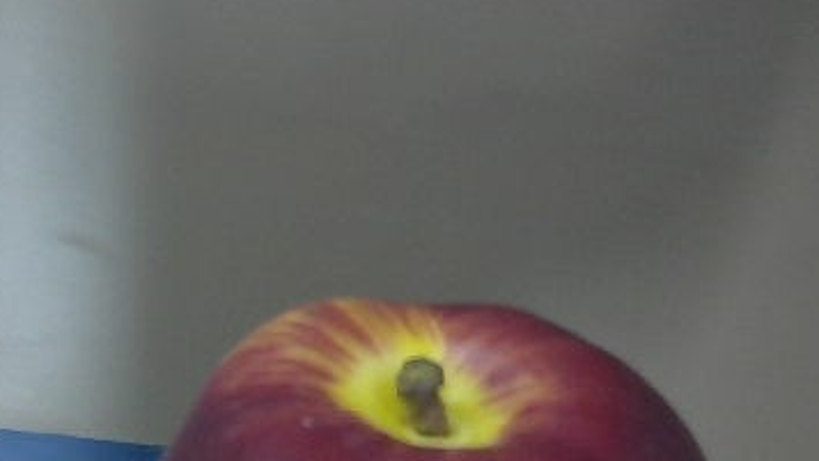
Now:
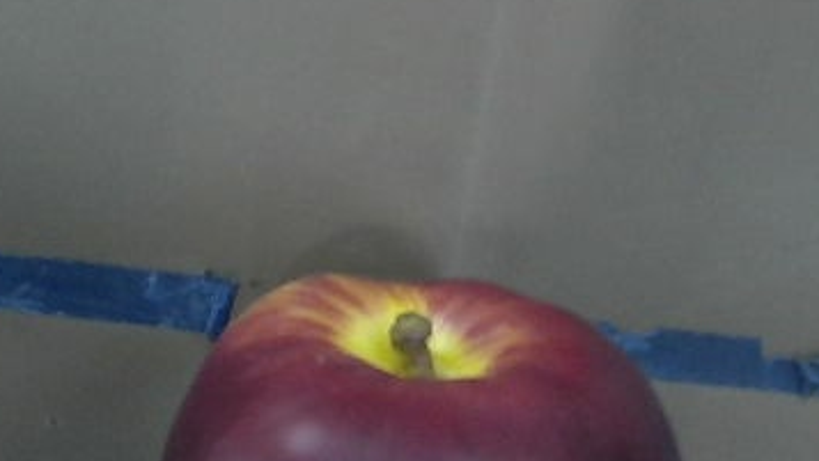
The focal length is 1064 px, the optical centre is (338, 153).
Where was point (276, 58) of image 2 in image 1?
[792, 365]
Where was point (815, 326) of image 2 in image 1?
out of view
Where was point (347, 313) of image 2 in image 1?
moved
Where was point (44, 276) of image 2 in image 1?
out of view
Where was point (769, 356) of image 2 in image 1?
out of view
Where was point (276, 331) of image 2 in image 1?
moved
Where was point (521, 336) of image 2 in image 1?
moved
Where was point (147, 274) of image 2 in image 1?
out of view
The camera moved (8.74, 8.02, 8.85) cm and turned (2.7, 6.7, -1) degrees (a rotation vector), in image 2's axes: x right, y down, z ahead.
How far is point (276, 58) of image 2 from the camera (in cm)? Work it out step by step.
In image 1: (792, 365)
Lens distortion: small
Corrected for the turn = (792, 365) rotated by (-2.7, -6.7, 1) degrees = (651, 414)
Disparity in x = 651 − 276 = 375 px
Pixels from centre = 651 − 338 = 313 px
Depth = (focal length × move right − pixels from centre × move ahead) / disparity = (1064 × 8.74 − 313 × 8.85) / 375 = (9299.36 − 2770.05) / 375 = 6529.31 / 375 = 17.4 cm
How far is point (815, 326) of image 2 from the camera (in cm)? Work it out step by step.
In image 1: out of view, so can't triangulate
Depth by eye ≈ 19.2 cm
